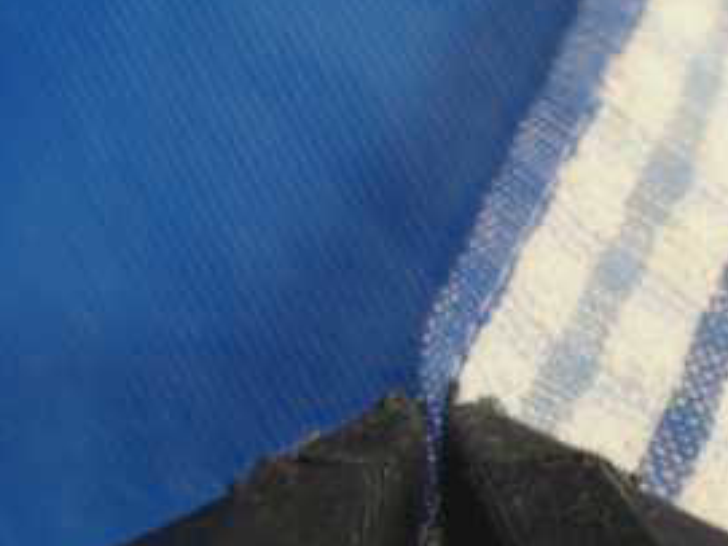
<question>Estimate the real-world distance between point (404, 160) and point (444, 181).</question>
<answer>Roughly 5 mm</answer>
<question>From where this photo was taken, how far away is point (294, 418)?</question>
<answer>Roughly 189 mm</answer>
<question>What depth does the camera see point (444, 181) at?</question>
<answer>Roughly 196 mm</answer>
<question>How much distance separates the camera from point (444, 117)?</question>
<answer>Roughly 199 mm</answer>
